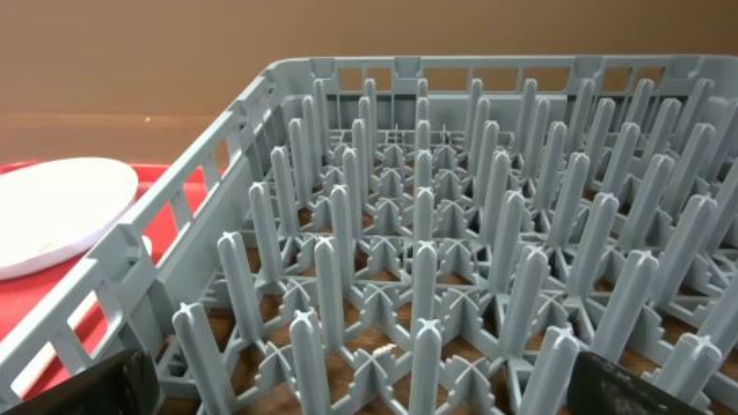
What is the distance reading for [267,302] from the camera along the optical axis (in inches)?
11.90

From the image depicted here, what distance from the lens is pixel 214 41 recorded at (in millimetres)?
586

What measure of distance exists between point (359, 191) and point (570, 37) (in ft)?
1.206

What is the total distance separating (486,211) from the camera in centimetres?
33.1

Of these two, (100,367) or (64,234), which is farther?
(64,234)

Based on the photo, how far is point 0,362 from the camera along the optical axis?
0.157 meters

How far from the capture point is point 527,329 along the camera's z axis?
0.244 meters

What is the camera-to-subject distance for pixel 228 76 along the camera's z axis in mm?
610

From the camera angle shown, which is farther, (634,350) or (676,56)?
(676,56)

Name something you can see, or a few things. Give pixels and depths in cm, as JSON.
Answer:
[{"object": "plate", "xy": [31, 219], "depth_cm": 40.1}]

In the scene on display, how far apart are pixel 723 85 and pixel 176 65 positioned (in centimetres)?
65.7

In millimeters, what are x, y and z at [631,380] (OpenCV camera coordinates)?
(46, 30, 77)

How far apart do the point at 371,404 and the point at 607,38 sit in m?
0.518

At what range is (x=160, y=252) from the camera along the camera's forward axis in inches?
14.06

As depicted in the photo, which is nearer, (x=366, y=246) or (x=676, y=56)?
(x=366, y=246)

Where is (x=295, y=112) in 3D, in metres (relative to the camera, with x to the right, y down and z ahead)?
(-0.084, -0.108, 0.500)

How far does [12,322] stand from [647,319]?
41.9 cm

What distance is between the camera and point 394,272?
319mm
